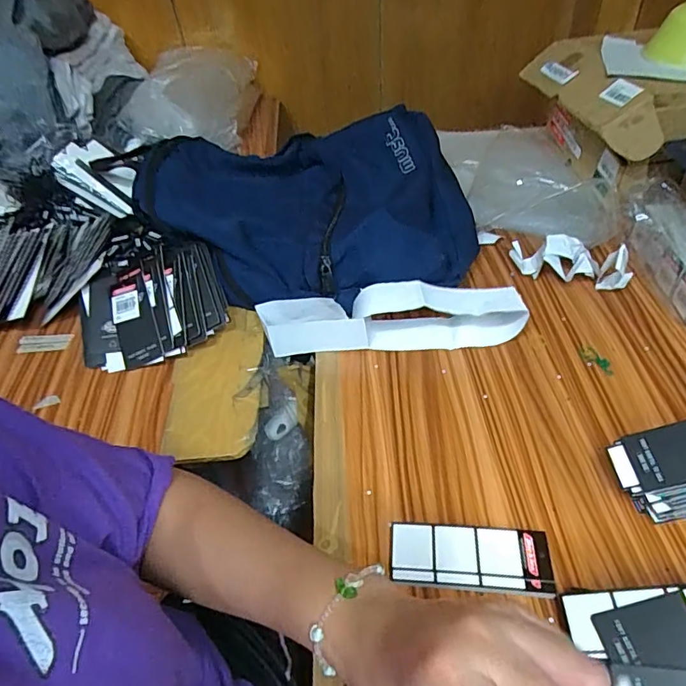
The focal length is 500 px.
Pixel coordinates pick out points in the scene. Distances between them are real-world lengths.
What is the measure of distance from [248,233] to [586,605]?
0.518 metres

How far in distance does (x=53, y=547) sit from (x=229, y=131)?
31.48 inches

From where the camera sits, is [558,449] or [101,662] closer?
[101,662]

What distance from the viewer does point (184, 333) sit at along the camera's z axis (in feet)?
1.814

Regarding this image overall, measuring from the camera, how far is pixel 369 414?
0.490 meters

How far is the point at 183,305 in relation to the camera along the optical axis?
564 millimetres

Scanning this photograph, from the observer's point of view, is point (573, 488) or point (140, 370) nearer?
point (573, 488)

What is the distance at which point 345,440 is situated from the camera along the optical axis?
0.471 meters

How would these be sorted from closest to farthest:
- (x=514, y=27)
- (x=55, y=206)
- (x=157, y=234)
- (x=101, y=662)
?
(x=101, y=662), (x=157, y=234), (x=55, y=206), (x=514, y=27)

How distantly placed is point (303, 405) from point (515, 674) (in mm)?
449

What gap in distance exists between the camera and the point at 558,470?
0.437 m

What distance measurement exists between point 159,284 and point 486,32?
3.299 ft

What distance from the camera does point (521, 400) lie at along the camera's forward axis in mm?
489

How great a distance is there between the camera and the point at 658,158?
0.629 meters

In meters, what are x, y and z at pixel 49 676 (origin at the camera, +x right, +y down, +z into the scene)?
(-0.120, 0.136, 0.204)

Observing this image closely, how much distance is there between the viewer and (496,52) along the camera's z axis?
46.83 inches

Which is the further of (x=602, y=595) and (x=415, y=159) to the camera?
(x=415, y=159)

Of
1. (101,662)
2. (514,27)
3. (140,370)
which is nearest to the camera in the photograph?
(101,662)

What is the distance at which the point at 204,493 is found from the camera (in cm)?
34.7

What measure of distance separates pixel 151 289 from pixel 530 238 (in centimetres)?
49.4

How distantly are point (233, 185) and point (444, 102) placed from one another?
2.730 feet

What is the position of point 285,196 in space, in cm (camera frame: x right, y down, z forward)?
(-8.3, -21.0, 71.6)

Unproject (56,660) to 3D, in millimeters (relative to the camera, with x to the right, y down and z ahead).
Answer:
(-120, 133, 209)
